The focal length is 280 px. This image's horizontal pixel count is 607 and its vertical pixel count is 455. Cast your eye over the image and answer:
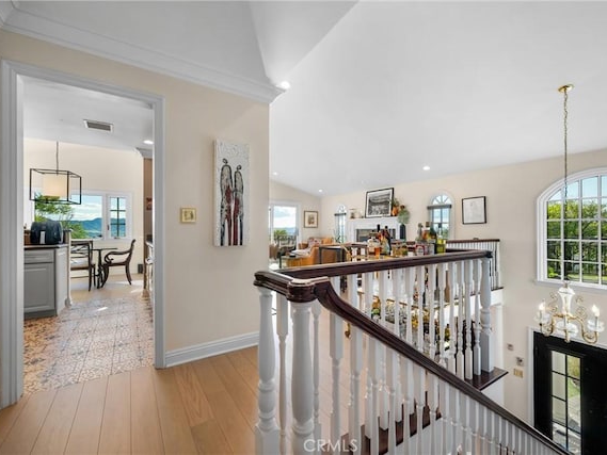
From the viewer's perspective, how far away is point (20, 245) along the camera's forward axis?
5.35 ft

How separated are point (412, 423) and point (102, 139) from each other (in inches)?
168

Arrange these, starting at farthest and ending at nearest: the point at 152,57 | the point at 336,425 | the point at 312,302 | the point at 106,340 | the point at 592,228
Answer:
the point at 592,228 → the point at 106,340 → the point at 152,57 → the point at 336,425 → the point at 312,302

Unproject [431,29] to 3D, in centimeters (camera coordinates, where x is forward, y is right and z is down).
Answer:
(291, 131, -204)

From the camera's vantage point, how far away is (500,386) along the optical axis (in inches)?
82.1

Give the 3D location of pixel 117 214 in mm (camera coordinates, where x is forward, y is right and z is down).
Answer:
(6643, -4584, -316)

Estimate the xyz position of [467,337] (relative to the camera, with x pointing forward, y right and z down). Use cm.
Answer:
(189, 108, 73)

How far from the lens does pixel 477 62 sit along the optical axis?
127 inches

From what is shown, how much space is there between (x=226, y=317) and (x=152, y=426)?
96 centimetres

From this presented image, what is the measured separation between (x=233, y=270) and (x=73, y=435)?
1.36m

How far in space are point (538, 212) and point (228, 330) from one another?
557cm

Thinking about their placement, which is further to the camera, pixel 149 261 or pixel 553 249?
pixel 553 249

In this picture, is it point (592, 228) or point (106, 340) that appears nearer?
point (106, 340)

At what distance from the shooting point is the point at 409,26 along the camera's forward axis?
2906 millimetres

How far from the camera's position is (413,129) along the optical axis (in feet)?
15.8

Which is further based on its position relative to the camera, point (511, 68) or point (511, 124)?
point (511, 124)

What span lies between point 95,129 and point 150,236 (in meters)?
1.71

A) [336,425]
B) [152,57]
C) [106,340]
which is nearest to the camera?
[336,425]

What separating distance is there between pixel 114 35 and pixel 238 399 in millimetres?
2561

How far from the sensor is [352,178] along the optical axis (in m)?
7.71

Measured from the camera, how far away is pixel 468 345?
1905 millimetres

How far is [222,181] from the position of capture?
7.59 feet

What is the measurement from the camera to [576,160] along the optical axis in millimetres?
4740
